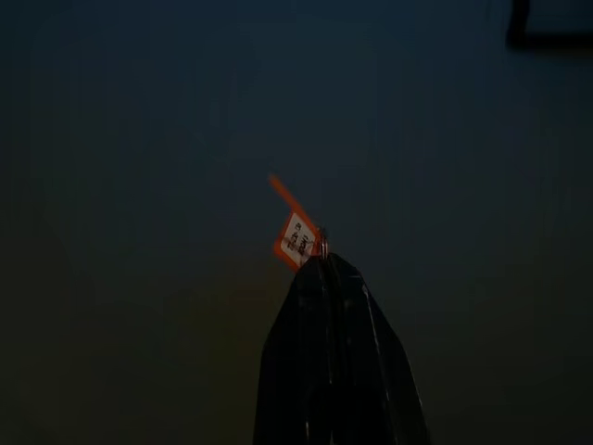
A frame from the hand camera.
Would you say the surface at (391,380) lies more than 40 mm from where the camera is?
yep
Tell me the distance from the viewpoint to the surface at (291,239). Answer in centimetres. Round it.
13 cm
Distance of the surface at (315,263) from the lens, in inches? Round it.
4 in
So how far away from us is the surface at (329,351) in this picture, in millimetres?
71 mm
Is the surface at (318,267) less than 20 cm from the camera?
yep
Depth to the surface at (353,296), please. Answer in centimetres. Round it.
8 cm
